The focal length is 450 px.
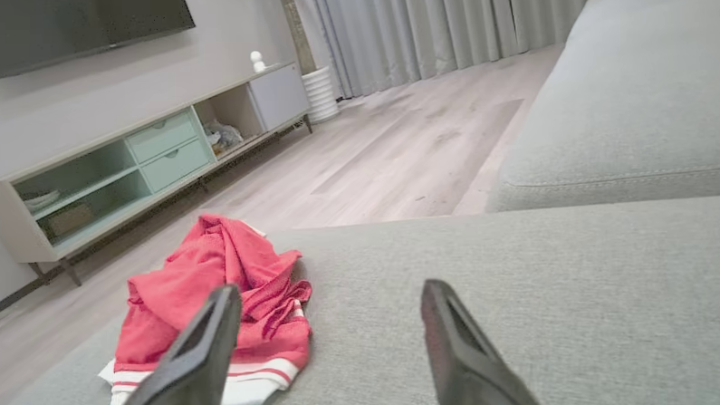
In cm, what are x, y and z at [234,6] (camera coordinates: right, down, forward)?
(-86.3, -132.3, 318.0)

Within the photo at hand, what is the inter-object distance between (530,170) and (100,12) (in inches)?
96.71

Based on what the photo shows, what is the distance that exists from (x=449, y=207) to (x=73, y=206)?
1.725 m

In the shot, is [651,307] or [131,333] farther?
[131,333]

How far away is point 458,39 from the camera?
364.1 centimetres

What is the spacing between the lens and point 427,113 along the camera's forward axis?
2.640m

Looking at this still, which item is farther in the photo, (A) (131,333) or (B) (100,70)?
(B) (100,70)

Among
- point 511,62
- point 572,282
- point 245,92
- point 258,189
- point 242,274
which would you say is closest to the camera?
point 572,282

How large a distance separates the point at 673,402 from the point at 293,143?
10.019ft

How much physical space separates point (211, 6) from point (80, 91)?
1135 mm

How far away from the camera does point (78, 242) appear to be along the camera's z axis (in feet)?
5.836

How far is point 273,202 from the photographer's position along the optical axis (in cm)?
203.1

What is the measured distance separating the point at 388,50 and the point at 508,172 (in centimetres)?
349.3

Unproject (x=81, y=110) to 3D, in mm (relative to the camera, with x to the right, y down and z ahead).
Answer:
(-1404, -467, 2219)

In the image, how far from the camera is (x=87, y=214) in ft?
6.714

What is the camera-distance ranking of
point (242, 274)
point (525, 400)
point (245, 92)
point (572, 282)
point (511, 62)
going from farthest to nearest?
1. point (511, 62)
2. point (245, 92)
3. point (242, 274)
4. point (572, 282)
5. point (525, 400)

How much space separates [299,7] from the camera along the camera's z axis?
380.9 cm

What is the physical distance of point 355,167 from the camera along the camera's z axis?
2.118 meters

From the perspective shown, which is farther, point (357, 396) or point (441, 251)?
point (441, 251)

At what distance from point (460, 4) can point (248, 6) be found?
1536mm

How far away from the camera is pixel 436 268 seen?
0.344 m

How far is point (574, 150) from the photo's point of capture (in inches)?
22.26

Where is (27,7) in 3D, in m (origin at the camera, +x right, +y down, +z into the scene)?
(-1.484, -0.875, 1.982)
